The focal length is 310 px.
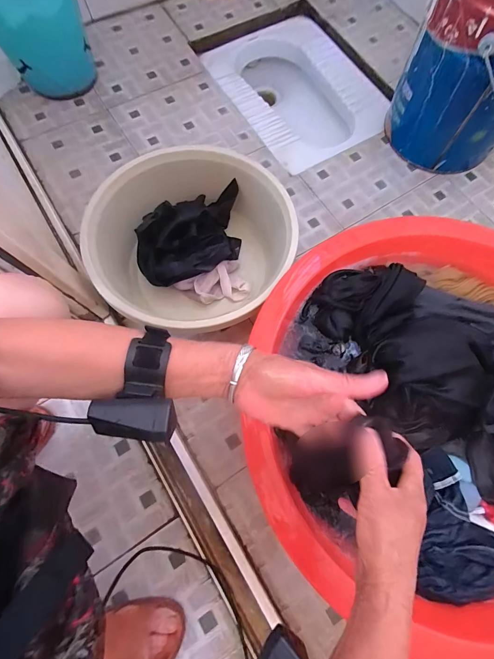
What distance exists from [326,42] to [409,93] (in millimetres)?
420

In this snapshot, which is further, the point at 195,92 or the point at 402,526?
the point at 195,92

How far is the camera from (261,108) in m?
0.865

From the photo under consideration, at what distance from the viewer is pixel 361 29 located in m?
0.897

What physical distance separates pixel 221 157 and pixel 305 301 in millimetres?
325

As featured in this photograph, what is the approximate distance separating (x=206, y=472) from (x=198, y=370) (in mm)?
334

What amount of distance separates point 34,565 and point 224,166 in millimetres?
634

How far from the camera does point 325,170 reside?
0.751 m

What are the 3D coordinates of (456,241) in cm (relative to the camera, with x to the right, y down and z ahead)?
(35.7, -15.0, 51.4)

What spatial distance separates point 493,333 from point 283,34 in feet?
3.461

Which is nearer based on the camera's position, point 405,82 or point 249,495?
point 249,495

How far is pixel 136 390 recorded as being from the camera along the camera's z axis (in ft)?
0.940

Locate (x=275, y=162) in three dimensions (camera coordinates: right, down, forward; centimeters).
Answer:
(7.4, -41.2, 77.3)

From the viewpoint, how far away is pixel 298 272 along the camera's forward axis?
50.7 cm

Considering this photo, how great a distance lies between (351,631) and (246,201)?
0.666 meters

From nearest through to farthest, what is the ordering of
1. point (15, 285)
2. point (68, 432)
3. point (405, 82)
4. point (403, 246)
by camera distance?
point (15, 285)
point (403, 246)
point (68, 432)
point (405, 82)

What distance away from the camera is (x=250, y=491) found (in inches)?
21.35

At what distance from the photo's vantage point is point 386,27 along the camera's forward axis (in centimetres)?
88.4

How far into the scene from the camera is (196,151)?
0.591 m

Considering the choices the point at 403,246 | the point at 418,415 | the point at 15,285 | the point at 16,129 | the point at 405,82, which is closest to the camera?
the point at 15,285

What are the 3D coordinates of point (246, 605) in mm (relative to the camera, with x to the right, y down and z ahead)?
(1, 416, 477)

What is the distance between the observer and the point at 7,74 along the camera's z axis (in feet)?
2.660

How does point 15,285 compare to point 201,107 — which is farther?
point 201,107
